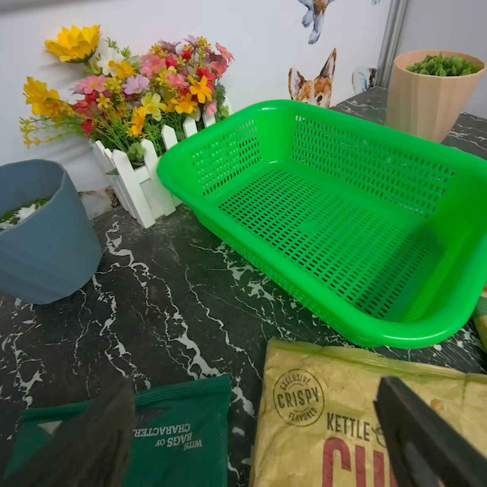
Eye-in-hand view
Which way, left or right, should you tell someone standing in front of the camera and facing it to turn so the green basket located at (404,334) is straight ahead?
Left.
If the goal is to get the green basket located at (404,334) nearer the photo's vertical midline, should I tap its left or right side?
Right.
